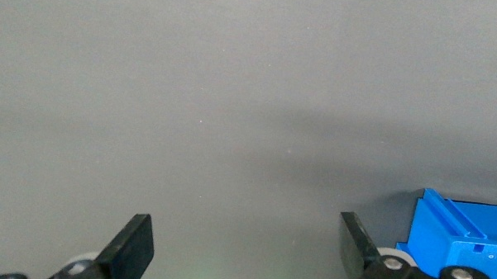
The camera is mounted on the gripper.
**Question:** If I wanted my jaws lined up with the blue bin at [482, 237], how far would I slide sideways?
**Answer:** Best guess: 30.2 centimeters to the right.

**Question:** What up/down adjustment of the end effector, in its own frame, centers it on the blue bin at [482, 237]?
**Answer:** It's 12.9 centimeters down.

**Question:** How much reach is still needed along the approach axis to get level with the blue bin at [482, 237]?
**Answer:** 25.6 centimeters or so.

